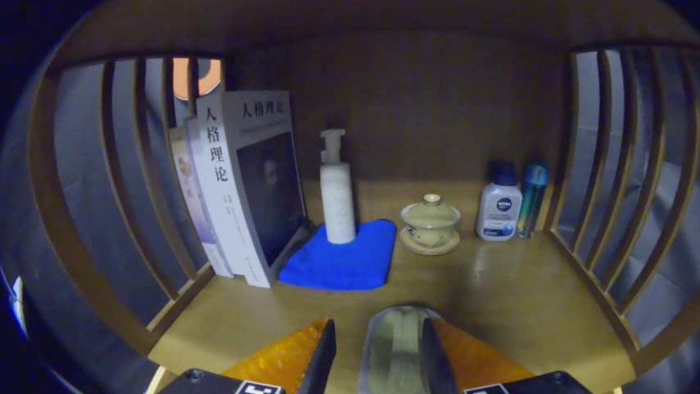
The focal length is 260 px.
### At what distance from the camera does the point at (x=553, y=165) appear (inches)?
~12.1 inches

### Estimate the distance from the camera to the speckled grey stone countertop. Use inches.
no speckled grey stone countertop in view

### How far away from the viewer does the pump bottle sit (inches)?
~14.0 inches

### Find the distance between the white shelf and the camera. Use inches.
not in view

